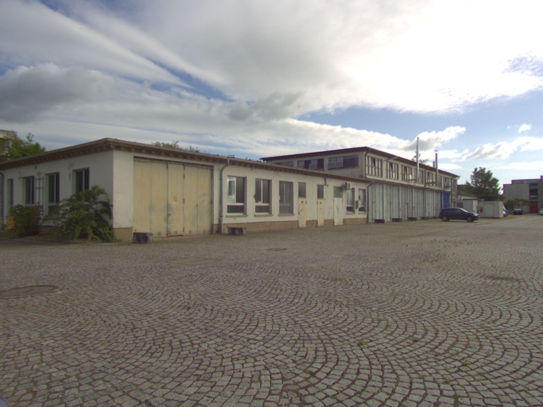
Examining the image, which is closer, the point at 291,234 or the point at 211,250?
the point at 211,250

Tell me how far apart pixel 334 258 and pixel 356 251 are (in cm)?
238

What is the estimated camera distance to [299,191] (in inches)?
1156

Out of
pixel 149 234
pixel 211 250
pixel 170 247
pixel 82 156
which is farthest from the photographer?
pixel 82 156

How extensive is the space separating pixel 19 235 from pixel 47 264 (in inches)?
401

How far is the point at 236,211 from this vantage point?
22646 mm

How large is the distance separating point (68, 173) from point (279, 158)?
2664 centimetres

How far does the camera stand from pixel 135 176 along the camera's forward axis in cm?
1753

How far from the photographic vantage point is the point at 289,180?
2673cm

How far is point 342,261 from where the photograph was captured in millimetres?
10383

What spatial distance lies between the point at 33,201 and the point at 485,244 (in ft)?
73.5

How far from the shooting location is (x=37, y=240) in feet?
57.1

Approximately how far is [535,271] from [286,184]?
63.2 feet

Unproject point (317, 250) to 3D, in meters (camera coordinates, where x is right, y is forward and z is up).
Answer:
(1.72, 14.06, -1.66)

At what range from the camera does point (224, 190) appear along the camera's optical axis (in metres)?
21.7

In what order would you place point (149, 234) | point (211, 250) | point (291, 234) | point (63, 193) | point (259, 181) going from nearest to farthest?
point (211, 250) < point (149, 234) < point (63, 193) < point (291, 234) < point (259, 181)

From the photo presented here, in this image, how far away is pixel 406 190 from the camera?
47782 mm

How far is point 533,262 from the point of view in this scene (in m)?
9.70

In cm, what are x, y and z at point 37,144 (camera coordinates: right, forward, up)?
(-3584, 5978, 878)

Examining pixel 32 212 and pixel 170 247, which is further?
pixel 32 212

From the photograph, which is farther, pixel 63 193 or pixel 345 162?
pixel 345 162

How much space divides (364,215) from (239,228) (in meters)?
19.4

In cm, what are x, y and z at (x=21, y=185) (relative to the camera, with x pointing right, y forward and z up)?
(-1434, 2246, 102)
